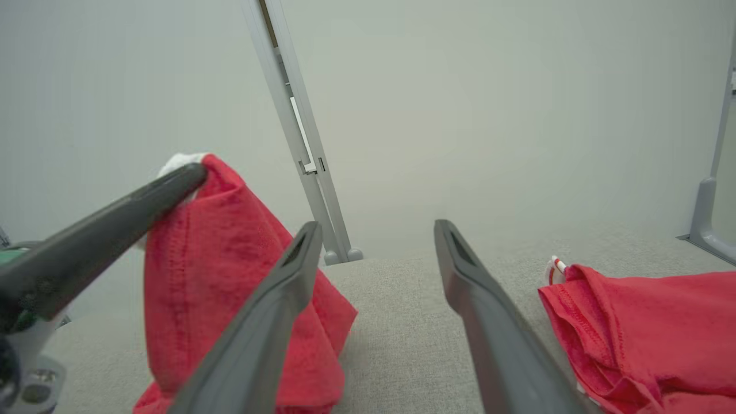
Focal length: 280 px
**Question:** which one closer to camera, the garment at (230,259) or the grey frame post at (298,133)?
**Answer:** the garment

**Question:** which one closer to camera, pixel (263,242) or pixel (596,366)?
**Answer:** pixel (263,242)

**Question:** which one closer to camera, pixel (594,197) or pixel (476,47)?
**Answer:** pixel (476,47)

**Question:** How far off is pixel (381,192) from whoever took this picture in mm? Don't use digits.
**Answer:** seven hundred thirty-one millimetres

**Question:** What's the z-distance of pixel (137,59) from the camera in mm? Don't use digits.
**Answer:** six hundred thirty-seven millimetres

**Question:** Tell me the distance between the grey frame post at (298,133) and the garment at (230,259). I need it in mm. Don't use digits.
**Answer:** six hundred five millimetres

